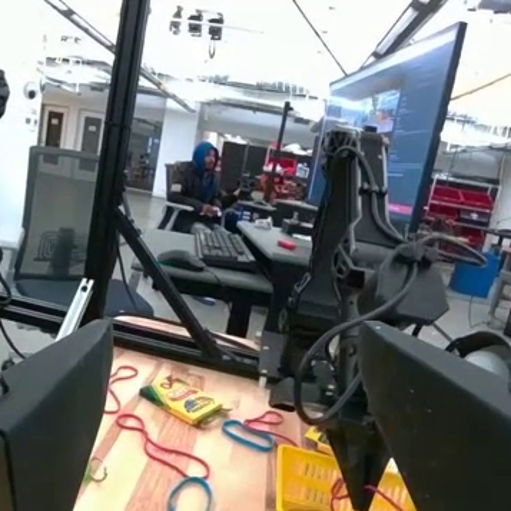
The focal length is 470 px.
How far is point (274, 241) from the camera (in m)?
1.383
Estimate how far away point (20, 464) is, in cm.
6.4
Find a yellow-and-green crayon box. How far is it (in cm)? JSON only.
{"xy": [189, 402], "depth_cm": 63.7}
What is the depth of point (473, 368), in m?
0.079
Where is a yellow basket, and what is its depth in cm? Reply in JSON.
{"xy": [308, 467], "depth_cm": 48.8}
